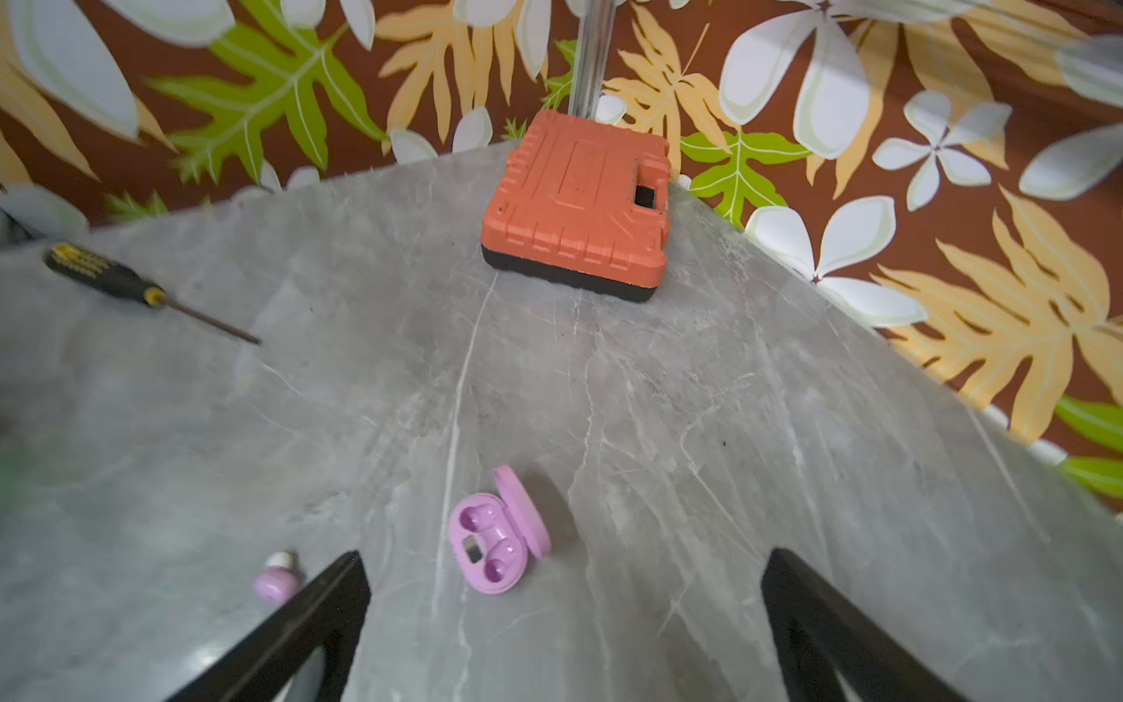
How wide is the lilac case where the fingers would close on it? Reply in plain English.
About 55 millimeters, judging by the image.
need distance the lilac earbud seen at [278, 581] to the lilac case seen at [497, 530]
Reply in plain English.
The distance is about 127 millimeters.
